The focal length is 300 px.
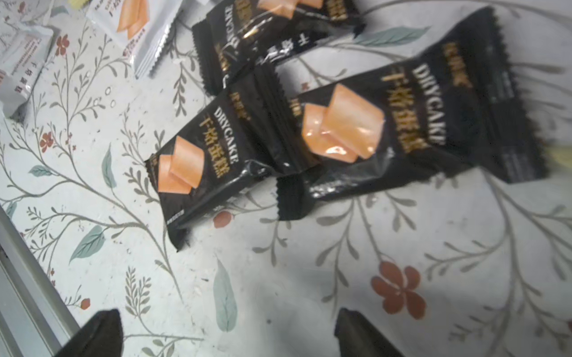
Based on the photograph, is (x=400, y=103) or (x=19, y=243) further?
(x=19, y=243)

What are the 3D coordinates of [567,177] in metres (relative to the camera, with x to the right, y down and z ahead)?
(0.089, -0.001, 0.118)

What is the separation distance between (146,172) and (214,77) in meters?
0.07

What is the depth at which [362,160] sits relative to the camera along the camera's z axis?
0.395 ft

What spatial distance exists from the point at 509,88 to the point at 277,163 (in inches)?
3.11

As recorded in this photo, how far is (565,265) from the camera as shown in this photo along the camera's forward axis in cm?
11.5

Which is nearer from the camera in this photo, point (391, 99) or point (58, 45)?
point (391, 99)

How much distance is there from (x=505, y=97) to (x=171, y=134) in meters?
0.15

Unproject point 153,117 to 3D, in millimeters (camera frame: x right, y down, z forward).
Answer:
(-83, -36, 175)

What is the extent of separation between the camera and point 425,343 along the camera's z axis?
0.398 ft

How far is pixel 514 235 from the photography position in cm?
11.9

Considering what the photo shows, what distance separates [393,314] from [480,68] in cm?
8.6

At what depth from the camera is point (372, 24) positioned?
145 mm

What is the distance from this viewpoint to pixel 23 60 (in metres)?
0.21

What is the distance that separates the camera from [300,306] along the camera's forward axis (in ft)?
0.44

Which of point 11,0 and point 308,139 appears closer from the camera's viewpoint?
point 308,139

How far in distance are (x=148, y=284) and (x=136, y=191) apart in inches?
2.00

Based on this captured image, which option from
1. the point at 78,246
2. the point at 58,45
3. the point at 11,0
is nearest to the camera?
the point at 78,246

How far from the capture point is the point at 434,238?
125 mm

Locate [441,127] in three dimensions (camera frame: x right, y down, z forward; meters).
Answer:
(0.051, -0.017, 0.113)

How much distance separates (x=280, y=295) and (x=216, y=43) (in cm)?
12.0

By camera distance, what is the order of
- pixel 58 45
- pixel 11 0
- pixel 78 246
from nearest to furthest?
pixel 78 246 → pixel 58 45 → pixel 11 0

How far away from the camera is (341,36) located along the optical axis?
14.6 cm
